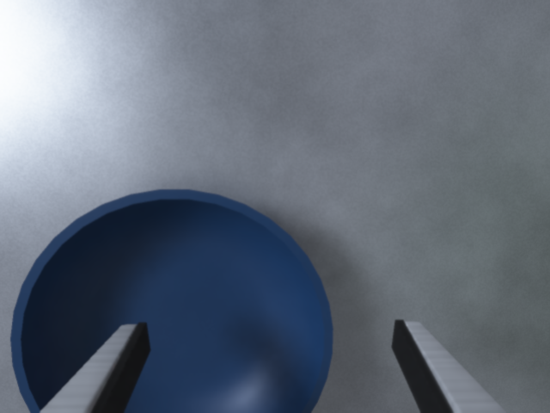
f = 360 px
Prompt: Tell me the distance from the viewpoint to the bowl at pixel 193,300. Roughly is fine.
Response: 14cm

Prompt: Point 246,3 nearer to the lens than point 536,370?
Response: yep

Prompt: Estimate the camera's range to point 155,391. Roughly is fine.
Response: 14cm

